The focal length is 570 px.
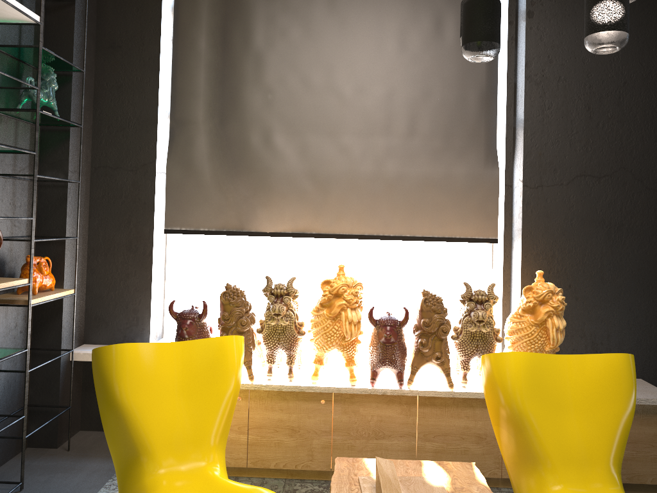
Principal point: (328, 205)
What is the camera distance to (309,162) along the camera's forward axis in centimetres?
370

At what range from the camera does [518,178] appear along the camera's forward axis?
3.55 metres

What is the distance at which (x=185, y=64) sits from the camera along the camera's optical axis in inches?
148

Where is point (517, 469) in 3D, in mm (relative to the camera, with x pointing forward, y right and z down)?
(2341, 779, 1089)

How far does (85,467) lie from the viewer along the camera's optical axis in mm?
3183

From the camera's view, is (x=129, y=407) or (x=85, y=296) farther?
(x=85, y=296)

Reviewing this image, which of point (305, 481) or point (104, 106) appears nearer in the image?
point (305, 481)

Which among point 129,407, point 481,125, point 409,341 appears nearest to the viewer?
point 129,407

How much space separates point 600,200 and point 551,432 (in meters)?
1.66

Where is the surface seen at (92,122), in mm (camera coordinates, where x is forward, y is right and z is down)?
(3764, -1564, -551)

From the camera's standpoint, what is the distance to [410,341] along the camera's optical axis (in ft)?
12.9

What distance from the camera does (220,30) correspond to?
376 cm

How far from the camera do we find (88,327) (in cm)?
373

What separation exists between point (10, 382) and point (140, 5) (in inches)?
96.9

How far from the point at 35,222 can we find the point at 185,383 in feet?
5.45

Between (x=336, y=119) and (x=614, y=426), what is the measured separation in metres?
2.32

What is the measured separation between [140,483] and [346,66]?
265cm

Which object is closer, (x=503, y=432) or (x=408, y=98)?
(x=503, y=432)

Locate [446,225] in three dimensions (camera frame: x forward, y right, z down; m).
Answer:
(3.68, 0.76, 0.13)

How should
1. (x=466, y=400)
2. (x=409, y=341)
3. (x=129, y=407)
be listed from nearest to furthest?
(x=129, y=407)
(x=466, y=400)
(x=409, y=341)

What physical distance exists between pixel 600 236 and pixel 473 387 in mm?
1222

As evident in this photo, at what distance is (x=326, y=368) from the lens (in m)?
3.40

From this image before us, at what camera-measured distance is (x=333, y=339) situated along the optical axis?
9.87 feet
